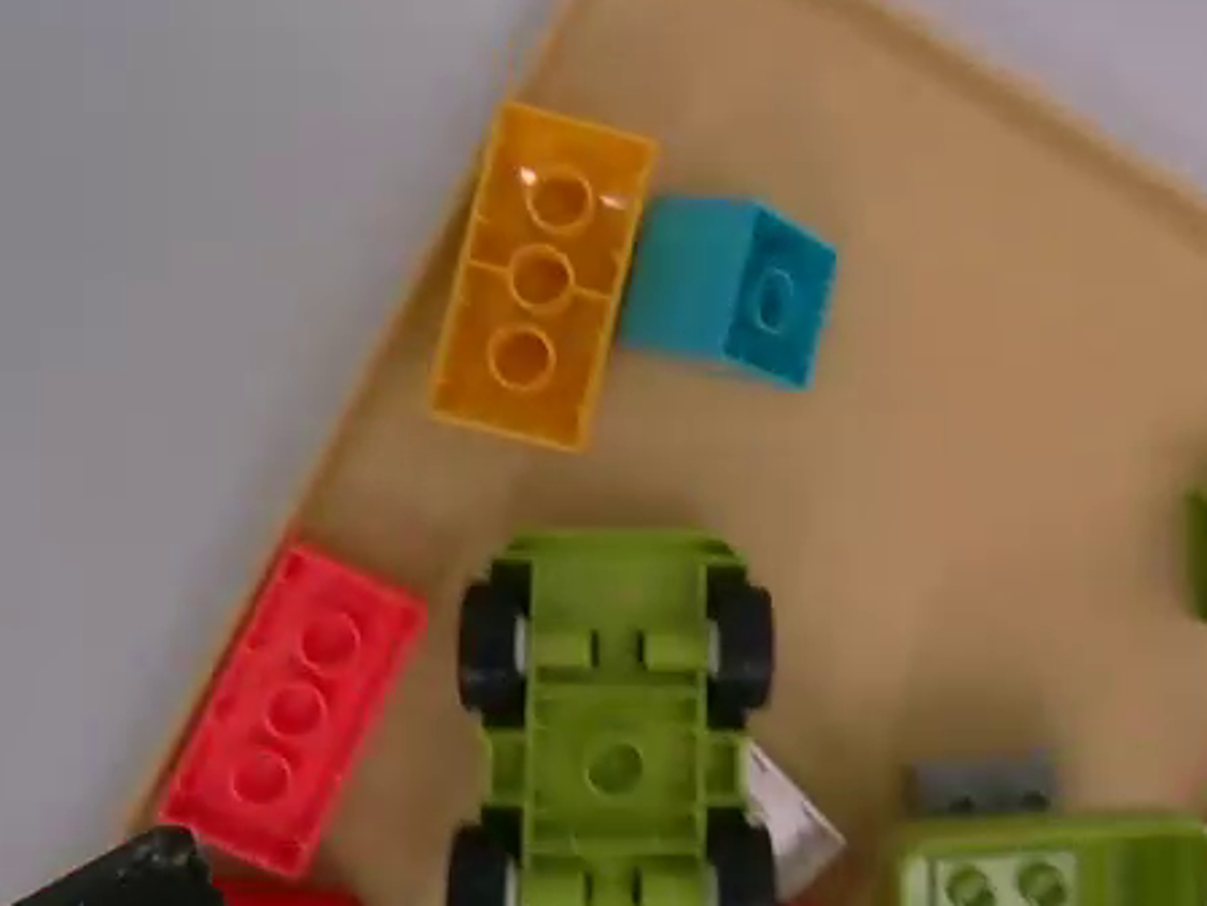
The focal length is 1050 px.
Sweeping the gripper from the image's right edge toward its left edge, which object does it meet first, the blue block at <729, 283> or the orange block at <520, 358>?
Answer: the blue block
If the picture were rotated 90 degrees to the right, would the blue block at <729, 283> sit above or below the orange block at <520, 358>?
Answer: below
